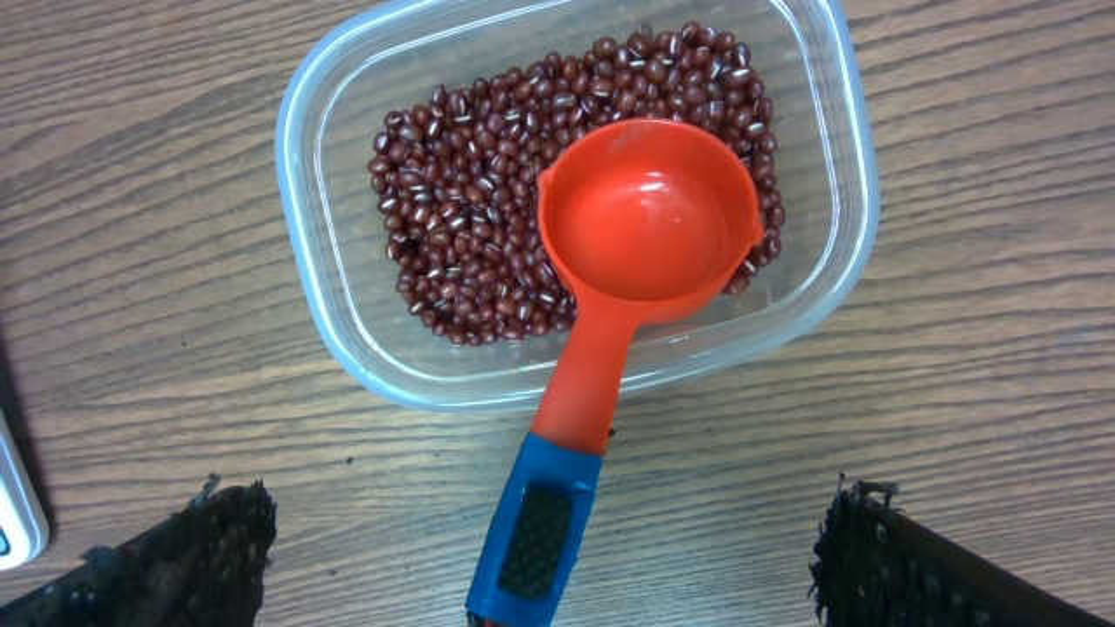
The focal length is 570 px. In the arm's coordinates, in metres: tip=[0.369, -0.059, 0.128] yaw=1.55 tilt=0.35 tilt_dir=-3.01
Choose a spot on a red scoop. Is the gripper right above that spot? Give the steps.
Red scoop: at (648, 206)
Where the gripper would land: (565, 429)
Offset right in the picture: about 0.026 m
Offset up in the picture: about 0.062 m
Picture right, in the arm's axes = (cos(yaw), sin(yaw)) = (cos(1.55), sin(1.55)) = (0.021, 1.000)
Picture up, in the arm's axes = (-sin(yaw), cos(yaw)) = (-1.000, 0.021)
Move = offset right * picture right + offset up * picture up = 0.026 * (0.021, 1.000) + 0.062 * (-1.000, 0.021) = (-0.061, 0.027) m
Goal = tip + move = (0.369, -0.059) + (-0.061, 0.027) = (0.308, -0.032) m
Distance to move = sqrt((-0.061)^2 + 0.027^2) = 0.067 m
Lined up (within 0.02 m)? 0.067 >= 0.02, so no
